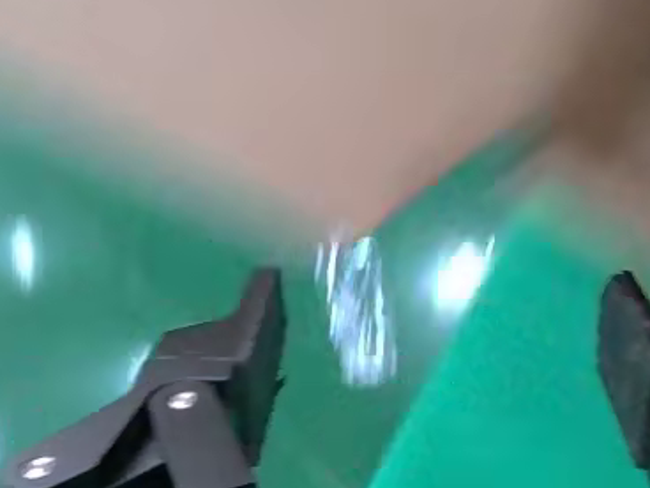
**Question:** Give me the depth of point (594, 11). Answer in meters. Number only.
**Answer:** 0.223

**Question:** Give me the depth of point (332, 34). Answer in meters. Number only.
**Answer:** 0.265

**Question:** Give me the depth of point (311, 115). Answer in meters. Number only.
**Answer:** 0.276

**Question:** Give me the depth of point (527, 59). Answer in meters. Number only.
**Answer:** 0.233

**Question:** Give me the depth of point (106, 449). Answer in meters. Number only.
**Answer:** 0.109

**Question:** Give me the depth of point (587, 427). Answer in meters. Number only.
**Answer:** 0.224

